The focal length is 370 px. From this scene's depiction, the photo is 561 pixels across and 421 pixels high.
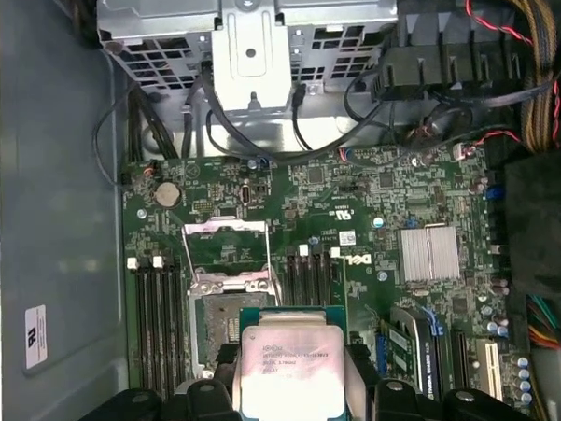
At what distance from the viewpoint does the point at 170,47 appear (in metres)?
0.251

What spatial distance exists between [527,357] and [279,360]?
0.814 ft

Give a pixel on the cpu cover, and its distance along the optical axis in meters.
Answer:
[245,226], 0.305 meters

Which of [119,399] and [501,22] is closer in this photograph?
[119,399]

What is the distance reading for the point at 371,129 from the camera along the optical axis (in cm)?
32.4

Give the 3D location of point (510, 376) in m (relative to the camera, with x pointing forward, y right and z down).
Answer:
(0.295, 0.183, 0.132)

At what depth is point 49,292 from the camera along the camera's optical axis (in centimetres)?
20.4

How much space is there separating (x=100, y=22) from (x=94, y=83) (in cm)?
5.4

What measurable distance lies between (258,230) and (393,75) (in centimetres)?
15.2

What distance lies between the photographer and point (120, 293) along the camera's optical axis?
0.293m

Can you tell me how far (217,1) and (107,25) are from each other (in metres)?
0.072

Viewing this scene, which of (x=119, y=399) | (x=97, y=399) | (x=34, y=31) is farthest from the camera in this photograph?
(x=97, y=399)

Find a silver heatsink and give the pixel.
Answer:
[429, 251]

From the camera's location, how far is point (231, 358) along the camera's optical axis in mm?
140

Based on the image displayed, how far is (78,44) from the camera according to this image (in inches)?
9.94

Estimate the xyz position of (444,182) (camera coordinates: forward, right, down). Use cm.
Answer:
(30.9, 13.6, -2.3)

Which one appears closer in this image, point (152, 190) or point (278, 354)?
point (278, 354)

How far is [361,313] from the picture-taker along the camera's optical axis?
0.300 metres

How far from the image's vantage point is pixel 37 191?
0.194 m
